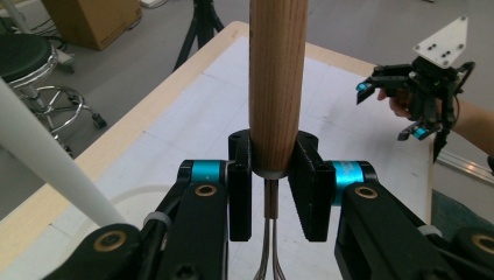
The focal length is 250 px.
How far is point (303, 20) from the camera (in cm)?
8.0
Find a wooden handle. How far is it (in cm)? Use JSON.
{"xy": [279, 15], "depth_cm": 7.6}
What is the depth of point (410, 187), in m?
0.446
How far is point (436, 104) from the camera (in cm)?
38.6
